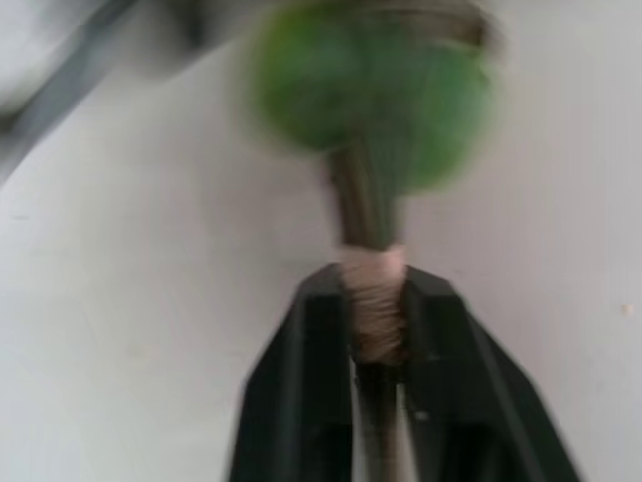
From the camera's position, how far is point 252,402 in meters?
0.067

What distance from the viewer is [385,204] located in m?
0.082

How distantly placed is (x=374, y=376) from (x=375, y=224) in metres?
0.027

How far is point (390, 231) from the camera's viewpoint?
0.084m

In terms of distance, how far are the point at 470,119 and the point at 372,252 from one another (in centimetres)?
3.1

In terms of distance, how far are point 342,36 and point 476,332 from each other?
5.0 centimetres

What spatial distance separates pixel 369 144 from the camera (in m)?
0.080

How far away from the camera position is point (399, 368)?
8.5 cm

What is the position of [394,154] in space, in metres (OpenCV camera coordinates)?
(0.012, -0.014, 0.081)

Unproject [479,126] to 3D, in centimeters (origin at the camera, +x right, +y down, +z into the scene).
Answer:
(3.0, -2.1, 9.2)

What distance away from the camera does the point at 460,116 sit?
3.40 inches

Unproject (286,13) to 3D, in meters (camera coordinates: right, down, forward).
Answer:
(-0.006, -0.039, 0.084)

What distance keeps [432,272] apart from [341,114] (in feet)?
0.111

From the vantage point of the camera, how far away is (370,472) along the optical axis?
3.40 inches

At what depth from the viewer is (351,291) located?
0.277 ft

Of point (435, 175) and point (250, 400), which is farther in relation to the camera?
point (435, 175)

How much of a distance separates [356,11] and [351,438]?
64 mm

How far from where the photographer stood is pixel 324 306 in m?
0.078
